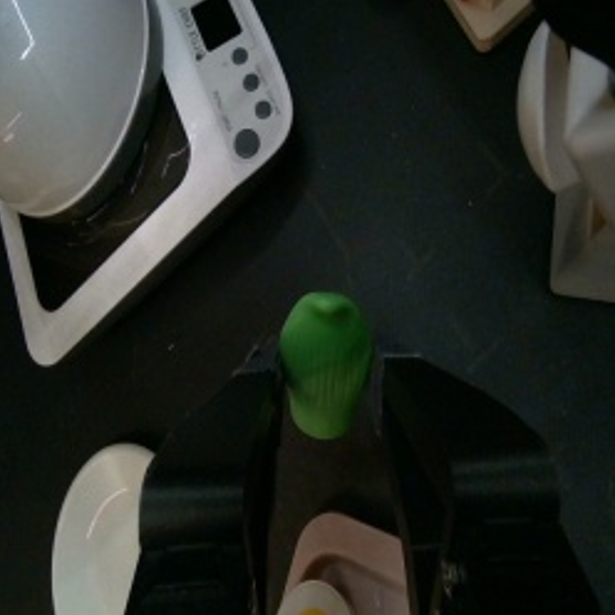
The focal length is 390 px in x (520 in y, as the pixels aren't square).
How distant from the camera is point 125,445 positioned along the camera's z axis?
0.738 ft

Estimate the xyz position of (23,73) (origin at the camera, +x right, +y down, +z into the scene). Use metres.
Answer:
(-0.129, -0.080, 0.174)

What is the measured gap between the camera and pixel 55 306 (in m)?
0.217

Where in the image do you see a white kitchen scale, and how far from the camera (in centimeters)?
(137, 164), 21.5 centimeters

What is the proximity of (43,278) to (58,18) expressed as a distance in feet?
0.344

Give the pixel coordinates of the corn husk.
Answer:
[326,363]

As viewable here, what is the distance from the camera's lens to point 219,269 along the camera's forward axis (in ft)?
0.763

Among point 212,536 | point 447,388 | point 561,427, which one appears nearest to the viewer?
point 212,536

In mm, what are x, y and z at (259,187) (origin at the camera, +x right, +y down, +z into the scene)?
(-29, -53, 231)

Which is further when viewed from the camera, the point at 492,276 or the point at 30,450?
the point at 30,450

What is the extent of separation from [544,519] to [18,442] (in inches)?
12.53

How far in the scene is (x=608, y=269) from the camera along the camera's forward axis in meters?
0.136

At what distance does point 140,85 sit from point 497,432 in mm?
202

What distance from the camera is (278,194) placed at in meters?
0.226

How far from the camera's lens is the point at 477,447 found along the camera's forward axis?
7.6 centimetres

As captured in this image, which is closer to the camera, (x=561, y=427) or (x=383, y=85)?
(x=561, y=427)

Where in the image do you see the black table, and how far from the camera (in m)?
(407, 214), 0.200 m

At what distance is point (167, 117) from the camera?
0.214m

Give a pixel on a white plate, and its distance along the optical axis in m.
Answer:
(112,541), 0.225 m

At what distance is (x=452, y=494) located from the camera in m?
0.074
